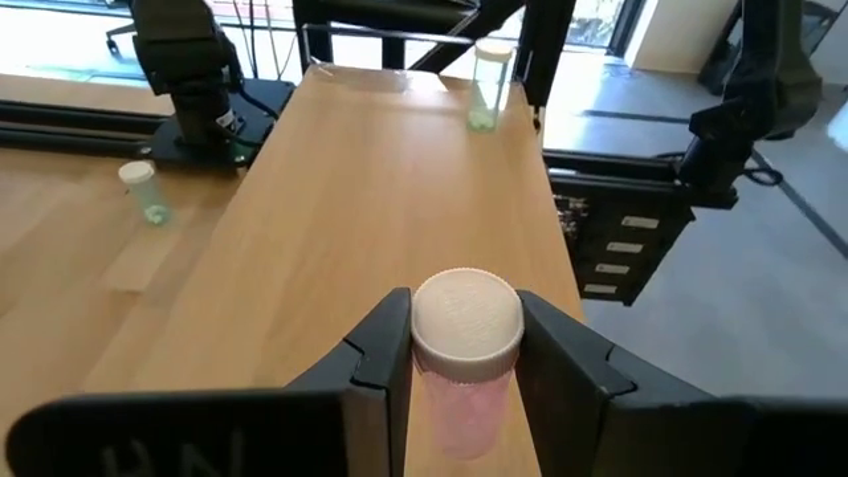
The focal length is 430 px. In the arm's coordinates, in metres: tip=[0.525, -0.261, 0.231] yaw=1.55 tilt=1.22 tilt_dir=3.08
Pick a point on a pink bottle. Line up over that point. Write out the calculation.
Pink bottle: at (463, 347)
Going straight down, the gripper lands at: (467, 317)
Offset right in the image ≈ -0.004 m
Offset up in the image ≈ -0.015 m
Image right, in the arm's axes = (cos(yaw), sin(yaw)) = (cos(1.55), sin(1.55)) = (0.021, 1.000)
Image up, in the arm's axes = (-sin(yaw), cos(yaw)) = (-1.000, 0.021)
Move = offset right × image right + offset up × image up = -0.004 × (0.021, 1.000) + (-0.015) × (-1.000, 0.021) = (0.015, -0.004) m
New position = tip + move = (0.525, -0.261) + (0.015, -0.004) = (0.540, -0.265) m
Length of the move = √(0.015² + (-0.004)²) = 0.016 m
Lined up before the move (within 0.02 m)? 0.016 < 0.02, so yes
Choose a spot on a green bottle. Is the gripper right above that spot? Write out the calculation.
Green bottle: at (489, 88)
Going straight down, the gripper lands at: (467, 317)
Offset right in the image ≈ 0.036 m
Offset up in the image ≈ 0.237 m
Image right, in the arm's axes = (cos(yaw), sin(yaw)) = (cos(1.55), sin(1.55)) = (0.021, 1.000)
Image up, in the arm's axes = (-sin(yaw), cos(yaw)) = (-1.000, 0.021)
Move = offset right × image right + offset up × image up = 0.036 × (0.021, 1.000) + 0.237 × (-1.000, 0.021) = (-0.236, 0.041) m
New position = tip + move = (0.525, -0.261) + (-0.236, 0.041) = (0.289, -0.220) m
Length of the move = √((-0.236)² + 0.041²) = 0.240 m
Lined up (within 0.02 m)? 0.240 ≥ 0.02, so no
